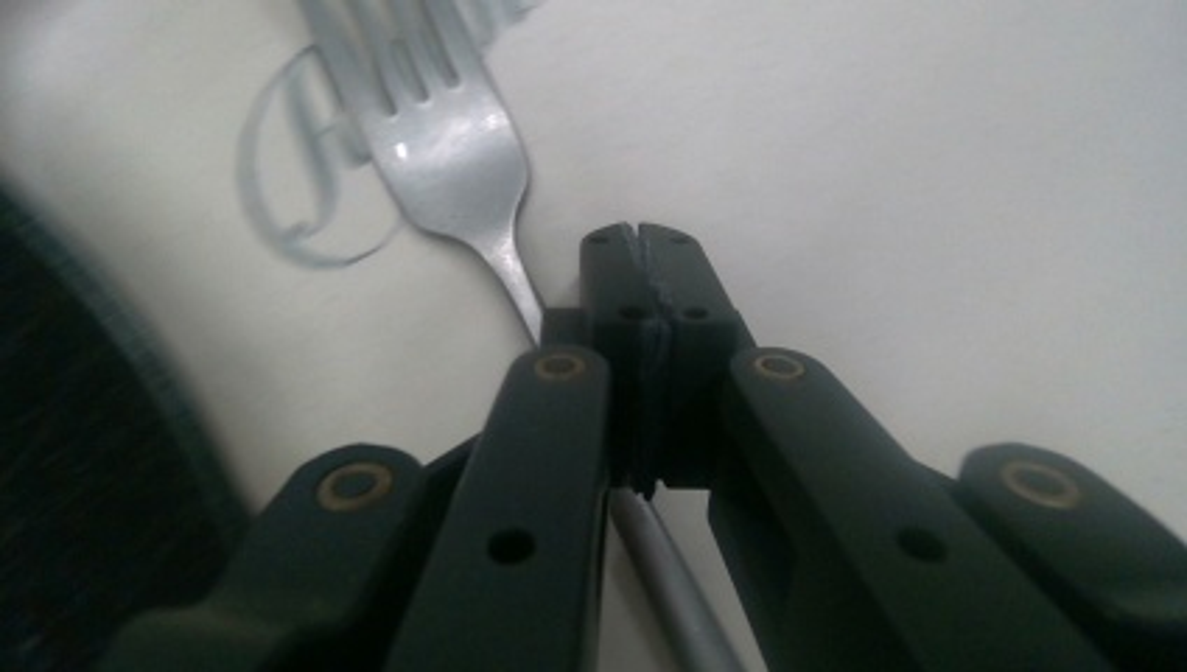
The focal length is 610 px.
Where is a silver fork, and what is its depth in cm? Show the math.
Location: (429, 119)
Edge pixels: (388, 185), (510, 127)
Span in pixels = √((510 - 388)² + (185 - 127)²) = 135 px
Actual span ≈ 2.3 cm
Depth = focal length × actual span / span in pixels = 610 × 2.3 / 135 = 10.4 cm
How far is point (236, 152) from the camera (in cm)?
10.0
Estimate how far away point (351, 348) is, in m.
0.104
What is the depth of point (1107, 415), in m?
0.124
